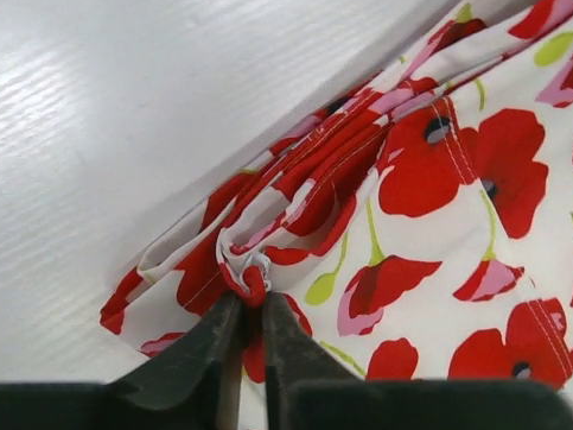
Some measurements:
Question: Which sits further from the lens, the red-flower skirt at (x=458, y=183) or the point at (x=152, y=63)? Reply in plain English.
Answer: Of the point at (x=152, y=63) and the red-flower skirt at (x=458, y=183), the one sitting further away is the red-flower skirt at (x=458, y=183).

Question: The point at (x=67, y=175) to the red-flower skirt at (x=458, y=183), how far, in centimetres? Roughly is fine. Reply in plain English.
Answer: A straight line from the point at (x=67, y=175) to the red-flower skirt at (x=458, y=183) would be 14 centimetres long.

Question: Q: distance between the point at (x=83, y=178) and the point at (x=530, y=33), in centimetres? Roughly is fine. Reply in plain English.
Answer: The straight-line distance between the point at (x=83, y=178) and the point at (x=530, y=33) is 16 centimetres.

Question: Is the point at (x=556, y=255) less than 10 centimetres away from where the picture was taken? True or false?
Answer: False

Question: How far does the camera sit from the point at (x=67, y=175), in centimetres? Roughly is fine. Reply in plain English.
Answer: The estimated depth of the point at (x=67, y=175) from the camera is 15 centimetres.

